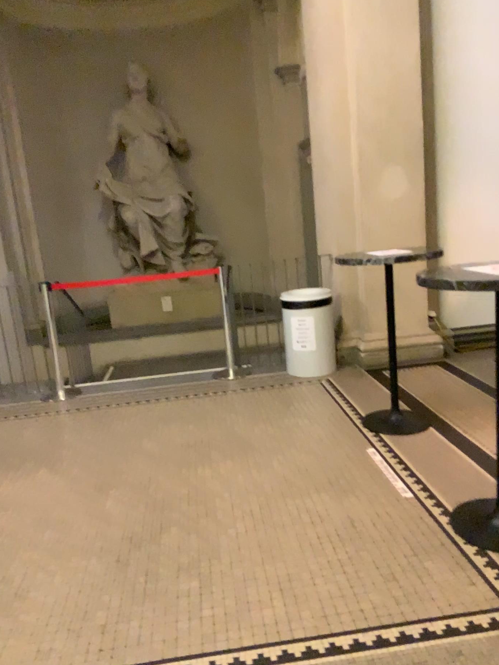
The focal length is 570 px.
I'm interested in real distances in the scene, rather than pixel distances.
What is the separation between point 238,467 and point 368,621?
143cm

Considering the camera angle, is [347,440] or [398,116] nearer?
[347,440]

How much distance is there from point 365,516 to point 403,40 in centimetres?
381

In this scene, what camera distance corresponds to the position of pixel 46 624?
214cm

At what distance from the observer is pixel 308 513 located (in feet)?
9.01

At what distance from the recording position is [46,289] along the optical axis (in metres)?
4.91

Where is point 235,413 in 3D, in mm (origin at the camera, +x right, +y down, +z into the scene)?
(-101, 603, 4249)

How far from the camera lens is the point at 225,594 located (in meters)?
2.21

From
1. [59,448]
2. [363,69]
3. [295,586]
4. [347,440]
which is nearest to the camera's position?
[295,586]

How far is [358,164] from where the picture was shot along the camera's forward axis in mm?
4809

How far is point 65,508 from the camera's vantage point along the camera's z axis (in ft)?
9.91

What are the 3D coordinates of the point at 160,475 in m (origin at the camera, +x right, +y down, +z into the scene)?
(-0.52, 0.83, 3.31)

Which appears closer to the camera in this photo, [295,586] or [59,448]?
[295,586]

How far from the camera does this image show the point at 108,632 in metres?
2.07

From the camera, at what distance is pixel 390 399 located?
12.8ft

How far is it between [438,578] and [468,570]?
129 mm

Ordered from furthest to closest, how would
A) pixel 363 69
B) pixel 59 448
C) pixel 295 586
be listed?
1. pixel 363 69
2. pixel 59 448
3. pixel 295 586

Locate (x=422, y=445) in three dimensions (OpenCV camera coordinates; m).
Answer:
(1.02, 0.67, 3.36)

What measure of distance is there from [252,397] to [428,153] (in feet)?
8.45

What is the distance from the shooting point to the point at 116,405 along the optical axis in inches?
184

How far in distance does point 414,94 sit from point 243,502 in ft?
11.9

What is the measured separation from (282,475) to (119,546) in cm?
97
